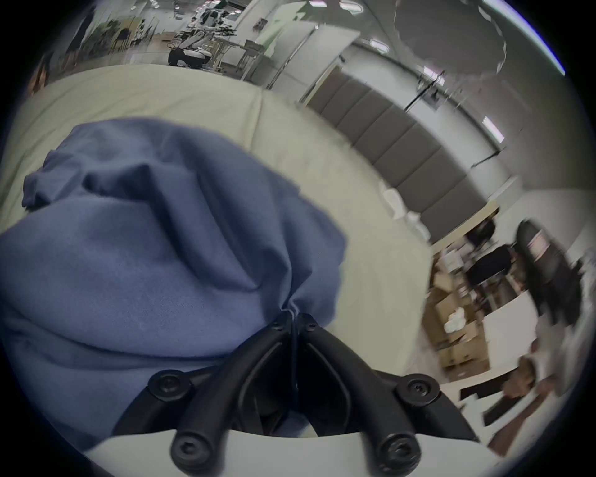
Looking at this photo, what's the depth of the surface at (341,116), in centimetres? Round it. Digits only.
81
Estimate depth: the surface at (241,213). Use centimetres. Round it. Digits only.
12
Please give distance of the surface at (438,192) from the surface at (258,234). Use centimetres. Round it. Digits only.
81
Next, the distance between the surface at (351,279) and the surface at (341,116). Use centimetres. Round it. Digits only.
97
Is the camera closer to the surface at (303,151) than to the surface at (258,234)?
no
